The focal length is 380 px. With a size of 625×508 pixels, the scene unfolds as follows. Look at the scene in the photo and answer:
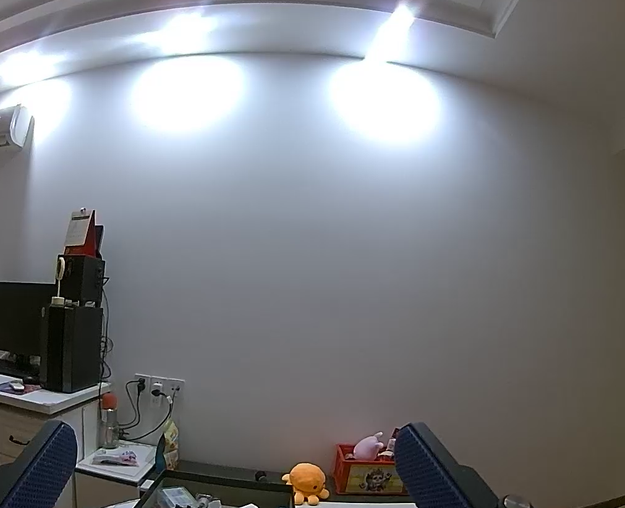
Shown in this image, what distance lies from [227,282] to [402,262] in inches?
32.30

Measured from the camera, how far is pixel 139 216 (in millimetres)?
1724

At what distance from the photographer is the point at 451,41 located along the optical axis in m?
1.76

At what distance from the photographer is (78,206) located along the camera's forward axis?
5.637ft

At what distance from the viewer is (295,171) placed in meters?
1.82

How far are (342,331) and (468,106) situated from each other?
4.904 feet

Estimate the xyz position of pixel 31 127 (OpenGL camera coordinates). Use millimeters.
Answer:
(-1661, 881, -1807)

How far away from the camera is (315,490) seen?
1.28 m

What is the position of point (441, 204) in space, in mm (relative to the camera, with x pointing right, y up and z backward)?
(657, 262, -1858)

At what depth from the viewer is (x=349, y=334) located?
1.70 meters

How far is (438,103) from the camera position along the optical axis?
6.490 ft

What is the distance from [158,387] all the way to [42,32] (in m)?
2.08

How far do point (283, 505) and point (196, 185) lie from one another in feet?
4.91

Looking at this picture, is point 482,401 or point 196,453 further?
point 482,401

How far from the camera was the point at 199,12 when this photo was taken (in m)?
1.61

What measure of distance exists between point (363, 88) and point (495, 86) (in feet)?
2.95

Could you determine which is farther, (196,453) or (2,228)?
(2,228)

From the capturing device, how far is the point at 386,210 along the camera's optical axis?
71.83 inches

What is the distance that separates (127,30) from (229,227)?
127.0 cm

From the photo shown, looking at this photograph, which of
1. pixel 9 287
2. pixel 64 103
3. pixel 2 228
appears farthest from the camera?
pixel 64 103

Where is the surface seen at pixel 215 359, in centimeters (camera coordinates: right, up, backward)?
(-43.2, -47.2, -162.8)

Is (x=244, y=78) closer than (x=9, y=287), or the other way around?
(x=9, y=287)

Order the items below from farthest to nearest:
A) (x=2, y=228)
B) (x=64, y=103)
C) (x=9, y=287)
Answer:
(x=64, y=103), (x=2, y=228), (x=9, y=287)
